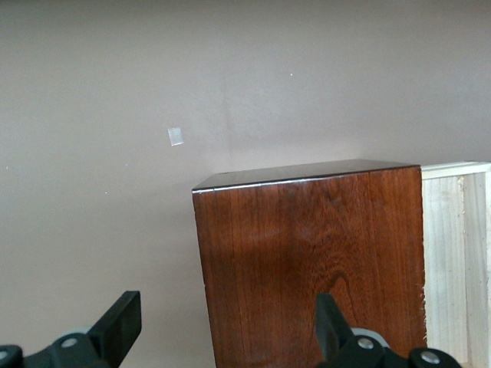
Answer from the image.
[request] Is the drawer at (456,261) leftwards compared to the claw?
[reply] no
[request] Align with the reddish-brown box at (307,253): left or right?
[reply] Hmm, right.
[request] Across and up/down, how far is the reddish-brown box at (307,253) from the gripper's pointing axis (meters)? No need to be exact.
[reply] It's 0.08 meters right and 0.03 meters down.
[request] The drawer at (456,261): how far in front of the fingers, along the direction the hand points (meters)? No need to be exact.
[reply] That'd be 0.26 meters.
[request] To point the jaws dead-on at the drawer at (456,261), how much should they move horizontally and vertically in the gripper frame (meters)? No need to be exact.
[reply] Go 0.32 meters right and 0.07 meters down.
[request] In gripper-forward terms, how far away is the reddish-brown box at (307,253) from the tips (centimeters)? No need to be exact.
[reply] About 17 centimeters, forward only.
